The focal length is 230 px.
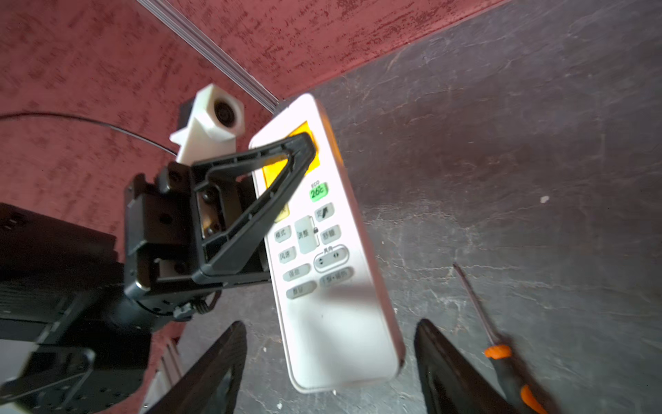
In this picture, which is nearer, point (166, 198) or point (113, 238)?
point (166, 198)

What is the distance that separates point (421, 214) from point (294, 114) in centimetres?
22.4

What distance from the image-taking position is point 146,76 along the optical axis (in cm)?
57.3

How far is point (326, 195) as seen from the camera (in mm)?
111

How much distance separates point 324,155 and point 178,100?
2.239 feet

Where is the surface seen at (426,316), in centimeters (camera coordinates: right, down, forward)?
(10.7, 11.6, 25.0)

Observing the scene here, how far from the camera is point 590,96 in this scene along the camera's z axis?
0.744 ft

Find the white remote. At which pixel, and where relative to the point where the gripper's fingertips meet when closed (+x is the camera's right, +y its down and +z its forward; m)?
(333, 286), offset (0.004, -0.016, 0.007)

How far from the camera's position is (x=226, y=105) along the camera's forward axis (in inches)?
7.43

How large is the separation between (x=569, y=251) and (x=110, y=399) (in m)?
0.379

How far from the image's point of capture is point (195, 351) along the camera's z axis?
1.730 feet

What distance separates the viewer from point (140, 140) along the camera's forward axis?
0.571 metres

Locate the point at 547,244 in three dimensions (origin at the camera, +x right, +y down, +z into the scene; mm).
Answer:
(197, 36, 208)

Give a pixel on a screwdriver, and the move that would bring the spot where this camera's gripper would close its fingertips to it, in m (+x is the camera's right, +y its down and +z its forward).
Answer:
(502, 357), offset (0.143, 0.069, 0.094)

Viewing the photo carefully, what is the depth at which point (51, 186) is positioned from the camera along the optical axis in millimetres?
475

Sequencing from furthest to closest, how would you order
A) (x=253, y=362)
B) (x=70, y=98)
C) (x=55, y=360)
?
1. (x=70, y=98)
2. (x=253, y=362)
3. (x=55, y=360)

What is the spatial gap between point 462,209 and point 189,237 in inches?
10.59

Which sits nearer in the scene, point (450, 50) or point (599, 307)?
point (599, 307)

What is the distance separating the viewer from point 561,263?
0.648 feet
